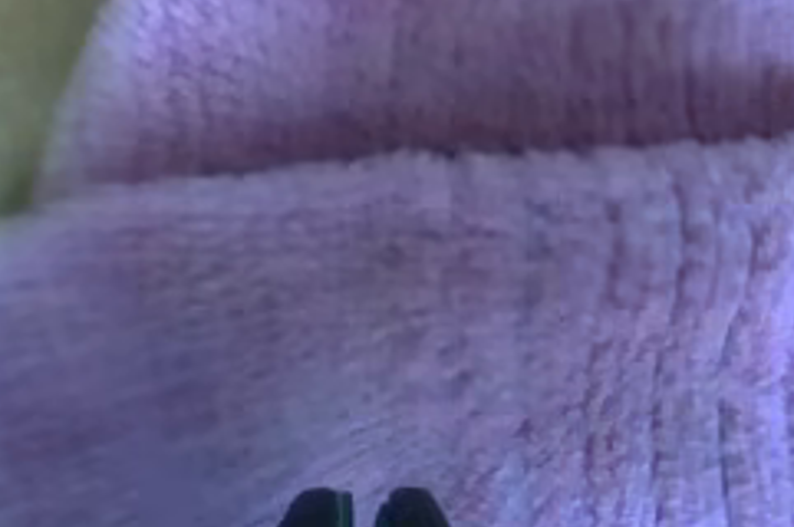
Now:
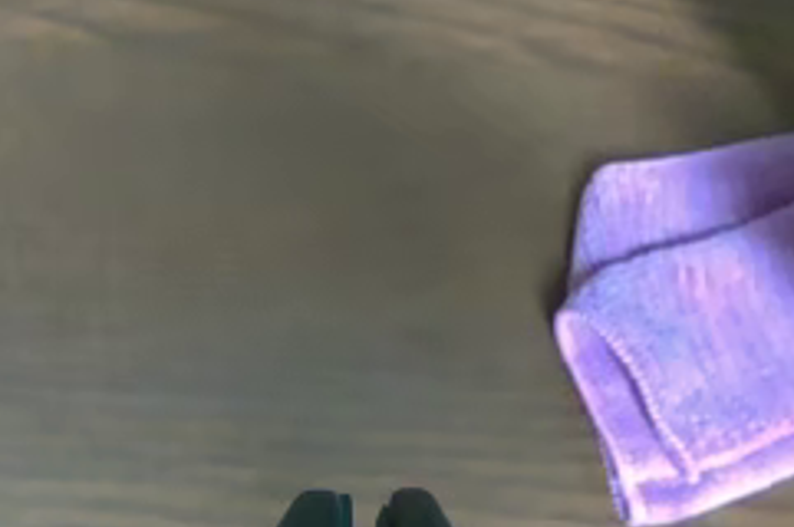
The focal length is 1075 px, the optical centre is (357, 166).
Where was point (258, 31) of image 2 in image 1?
out of view
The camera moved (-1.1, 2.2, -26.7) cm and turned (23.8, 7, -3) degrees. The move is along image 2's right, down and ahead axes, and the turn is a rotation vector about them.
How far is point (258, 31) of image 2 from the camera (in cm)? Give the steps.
In image 1: out of view, so can't triangulate
Estimated depth ≈ 41.1 cm
